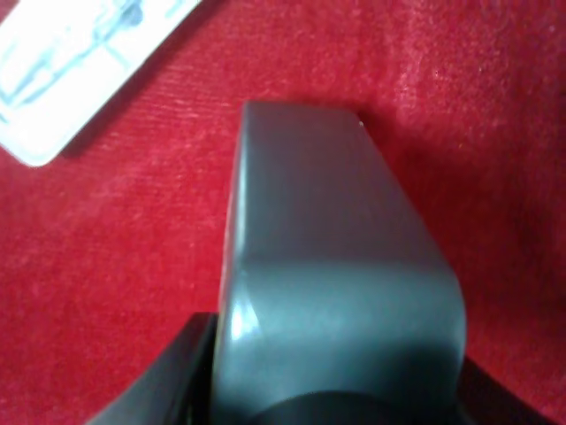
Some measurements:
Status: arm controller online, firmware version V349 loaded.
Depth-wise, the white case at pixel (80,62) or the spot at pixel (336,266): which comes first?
The spot at pixel (336,266)

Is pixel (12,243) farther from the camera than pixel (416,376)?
Yes

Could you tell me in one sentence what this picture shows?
A smooth grey object with rounded edges sits at the gripper over a red fabric surface, with part of a white item with blue markings in the upper left corner.

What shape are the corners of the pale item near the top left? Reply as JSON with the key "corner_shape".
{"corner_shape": "rounded"}

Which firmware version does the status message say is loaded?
The loaded firmware version is V349.

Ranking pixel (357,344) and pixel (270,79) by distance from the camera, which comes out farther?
Pixel (270,79)

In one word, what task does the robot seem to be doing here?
Grasping

